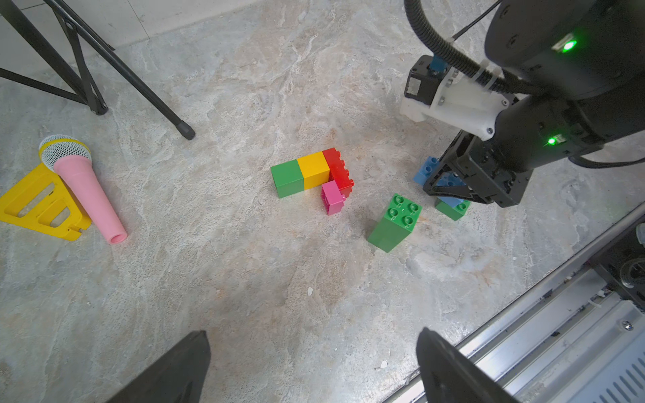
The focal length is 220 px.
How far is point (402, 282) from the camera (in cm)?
27.3
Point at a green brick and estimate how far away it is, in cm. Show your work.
Pixel: (395, 225)
Edges: (382, 217), (410, 233)
Size in the image = √((410 − 382)² + (233 − 217)²) = 32 px
Actual size ≈ 3.1 cm
Depth = focal length × actual size ÷ size in the image = 220 × 3.1 ÷ 32 = 21.3 cm
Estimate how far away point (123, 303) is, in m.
0.267
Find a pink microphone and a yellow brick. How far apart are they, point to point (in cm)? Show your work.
Pink microphone: pixel (66, 157), depth ≈ 30.0 cm
Yellow brick: pixel (314, 167), depth ≈ 30.4 cm
Gap in the image plane ≈ 33.2 cm
Depth gap = 30.4 − 30.0 = 0.4 cm
Straight-line distance = √(gap in the image plane² + depth gap²) = √(33.2² + 0.4²) = 33.2 cm
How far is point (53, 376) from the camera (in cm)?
23.9
